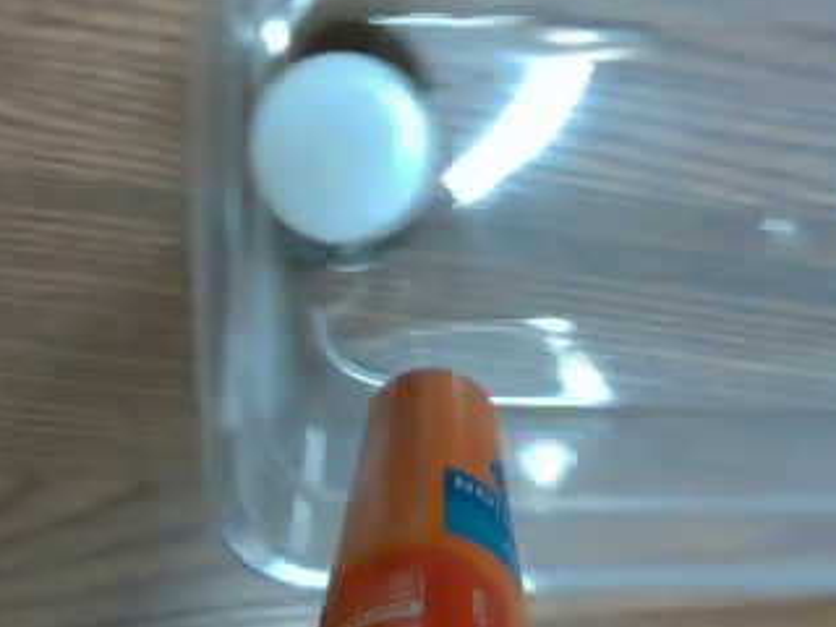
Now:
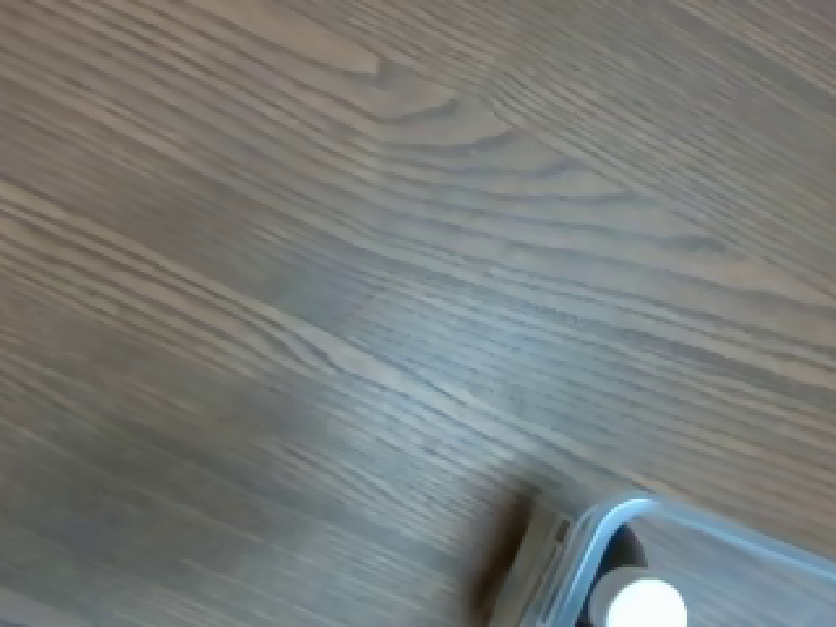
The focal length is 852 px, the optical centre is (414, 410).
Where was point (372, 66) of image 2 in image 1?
out of view
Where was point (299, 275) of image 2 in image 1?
out of view
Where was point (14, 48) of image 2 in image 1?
out of view
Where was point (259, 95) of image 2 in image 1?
out of view
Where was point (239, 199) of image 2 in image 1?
out of view
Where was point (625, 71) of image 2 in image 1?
out of view
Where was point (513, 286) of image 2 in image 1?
out of view
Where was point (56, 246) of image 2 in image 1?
out of view
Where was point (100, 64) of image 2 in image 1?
out of view
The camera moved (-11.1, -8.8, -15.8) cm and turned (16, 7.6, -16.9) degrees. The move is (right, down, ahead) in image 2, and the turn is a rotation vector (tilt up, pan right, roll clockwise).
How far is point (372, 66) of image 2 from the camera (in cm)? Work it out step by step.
Match in image 1: out of view, so can't triangulate
Depth: about 38.3 cm
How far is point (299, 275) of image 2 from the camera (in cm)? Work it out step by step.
Match in image 1: out of view, so can't triangulate
Depth: about 38.2 cm
